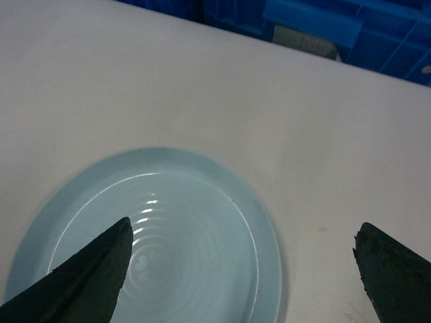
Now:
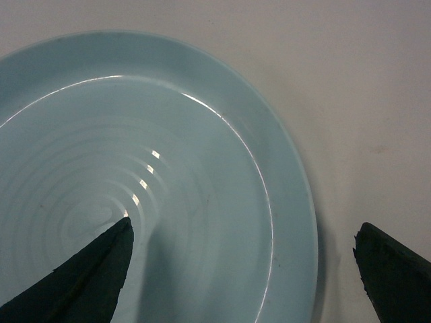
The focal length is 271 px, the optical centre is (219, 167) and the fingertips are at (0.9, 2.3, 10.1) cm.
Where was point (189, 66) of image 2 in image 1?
[214, 171]
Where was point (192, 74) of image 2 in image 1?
[215, 175]
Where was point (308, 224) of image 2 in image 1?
[277, 271]
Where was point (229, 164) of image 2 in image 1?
[234, 231]
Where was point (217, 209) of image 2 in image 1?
[226, 259]
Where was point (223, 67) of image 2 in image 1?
[235, 175]
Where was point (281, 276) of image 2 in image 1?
[261, 302]
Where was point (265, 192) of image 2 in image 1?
[255, 250]
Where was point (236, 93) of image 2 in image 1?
[241, 190]
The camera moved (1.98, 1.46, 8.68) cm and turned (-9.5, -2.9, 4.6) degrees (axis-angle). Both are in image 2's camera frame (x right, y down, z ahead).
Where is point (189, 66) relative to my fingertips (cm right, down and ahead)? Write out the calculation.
In image 1: (214, 171)
Lens distortion: small
Corrected for the turn = (214, 171) rotated by (9.5, 2.9, -4.6) degrees = (226, 126)
Parallax in y = 126 − 66 = 60 px
Pixels from centre = 126 − 167 = -41 px
Depth = (focal length × move down − pixels from centre × move ahead) / parallax = (271 × 1.46 − (-41) × 8.68) / 60 = (395.66 − (-355.88)) / 60 = 751.54 / 60 = 12.5 cm
Right of the camera = (x − centre x) × depth / focal length = (189 − 219) × 12.5 / 271 = -1.4 cm
Down from the camera = (y − centre y) × depth / focal length = (66 − 167) × 12.5 / 271 = -4.7 cm
From the fingertips = (right, down, depth) − fingertips = (-1.4, -4.7, 12.5) − (0.9, 2.3, 10.1) = (-2.3, -7.0, 2.4) cm
Between the fingers? no
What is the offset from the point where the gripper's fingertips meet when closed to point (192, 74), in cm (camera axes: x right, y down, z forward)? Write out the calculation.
In image 1: (215, 175)
Lens distortion: small
Corrected for the turn = (215, 175) rotated by (9.5, 2.9, -4.6) degrees = (228, 130)
Parallax in y = 130 − 74 = 56 px
Pixels from centre = 130 − 167 = -37 px
Depth = (focal length × move down − pixels from centre × move ahead) / parallax = (271 × 1.46 − (-37) × 8.68) / 56 = (395.66 − (-321.16)) / 56 = 716.82 / 56 = 12.8 cm
Right of the camera = (x − centre x) × depth / focal length = (192 − 219) × 12.8 / 271 = -1.3 cm
Down from the camera = (y − centre y) × depth / focal length = (74 − 167) × 12.8 / 271 = -4.4 cm
From the fingertips = (right, down, depth) − fingertips = (-1.3, -4.4, 12.8) − (0.9, 2.3, 10.1) = (-2.2, -6.7, 2.7) cm
Between the fingers? no
